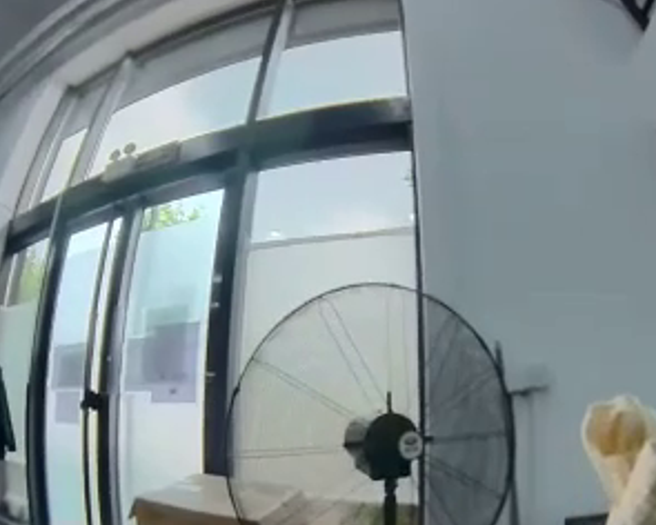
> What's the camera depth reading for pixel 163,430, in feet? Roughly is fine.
5
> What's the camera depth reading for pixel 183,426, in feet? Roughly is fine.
5
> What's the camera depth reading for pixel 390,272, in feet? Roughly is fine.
5
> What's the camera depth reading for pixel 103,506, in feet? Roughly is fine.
5
